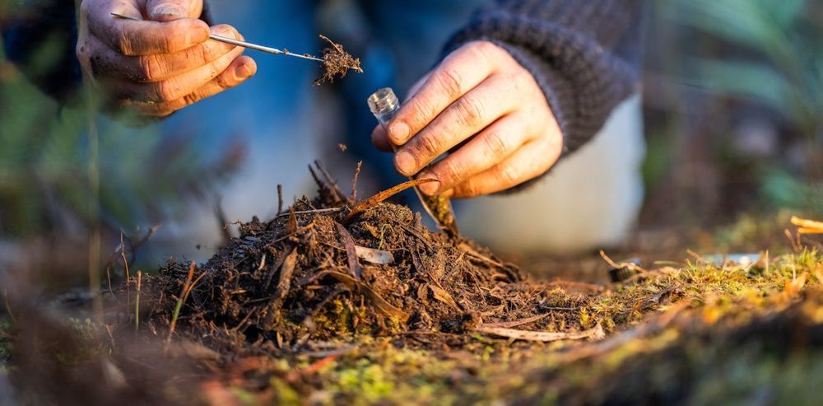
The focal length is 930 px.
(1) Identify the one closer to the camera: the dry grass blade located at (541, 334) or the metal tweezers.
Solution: dry grass blade
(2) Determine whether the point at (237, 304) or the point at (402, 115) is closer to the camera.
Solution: point at (237, 304)
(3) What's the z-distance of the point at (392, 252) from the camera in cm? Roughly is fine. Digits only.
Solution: 47
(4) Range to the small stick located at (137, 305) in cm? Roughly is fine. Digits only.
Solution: 44
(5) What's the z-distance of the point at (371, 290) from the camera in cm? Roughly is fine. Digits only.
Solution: 43
